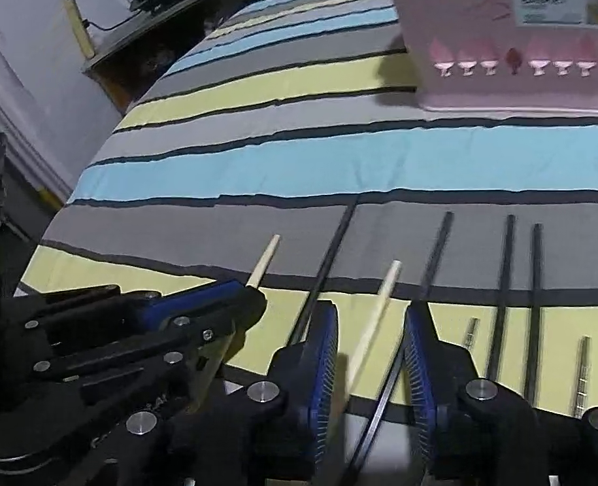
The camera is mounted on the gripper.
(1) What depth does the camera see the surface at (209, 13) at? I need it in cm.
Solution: 117.2 centimetres
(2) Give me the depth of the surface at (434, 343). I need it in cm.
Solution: 9.6 centimetres
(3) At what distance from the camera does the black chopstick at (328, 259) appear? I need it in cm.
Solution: 19.6 centimetres
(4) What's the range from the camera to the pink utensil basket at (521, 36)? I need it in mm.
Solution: 165 millimetres
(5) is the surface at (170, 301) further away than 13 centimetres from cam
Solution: yes
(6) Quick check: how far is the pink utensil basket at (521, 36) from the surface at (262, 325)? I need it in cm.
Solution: 19.8 centimetres
